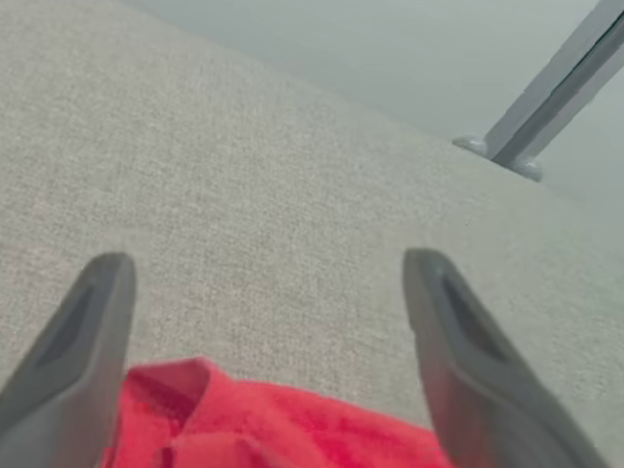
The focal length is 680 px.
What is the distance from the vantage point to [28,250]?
194 mm

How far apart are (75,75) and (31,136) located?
4.9 cm

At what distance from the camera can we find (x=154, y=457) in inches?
6.00

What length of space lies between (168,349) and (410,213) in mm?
147

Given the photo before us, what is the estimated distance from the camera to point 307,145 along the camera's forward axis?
12.20 inches

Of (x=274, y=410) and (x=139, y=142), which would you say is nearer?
(x=274, y=410)

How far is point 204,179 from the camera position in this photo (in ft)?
0.834

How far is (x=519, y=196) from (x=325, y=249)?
0.162 m

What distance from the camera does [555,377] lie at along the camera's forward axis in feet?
0.874

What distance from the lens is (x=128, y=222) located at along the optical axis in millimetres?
220

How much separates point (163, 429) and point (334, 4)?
0.518 metres

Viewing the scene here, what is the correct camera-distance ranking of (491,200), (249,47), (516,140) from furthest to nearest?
(516,140)
(249,47)
(491,200)

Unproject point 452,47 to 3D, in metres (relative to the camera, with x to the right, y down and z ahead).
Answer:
(0.134, -0.178, 0.649)

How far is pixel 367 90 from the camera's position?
2.210 feet

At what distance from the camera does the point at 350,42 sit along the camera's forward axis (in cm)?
63.9

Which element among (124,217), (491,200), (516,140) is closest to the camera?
(124,217)

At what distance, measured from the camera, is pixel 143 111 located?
26.8 cm

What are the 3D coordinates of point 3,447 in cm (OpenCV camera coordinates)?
(-3.3, 2.3, 7.0)

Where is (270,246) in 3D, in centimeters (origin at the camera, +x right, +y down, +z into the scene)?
(-1.5, 0.5, 24.4)

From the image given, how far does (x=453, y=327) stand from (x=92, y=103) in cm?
20.5

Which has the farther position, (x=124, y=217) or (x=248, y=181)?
(x=248, y=181)

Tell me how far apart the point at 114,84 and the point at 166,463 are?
0.173 meters

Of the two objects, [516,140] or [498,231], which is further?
[516,140]
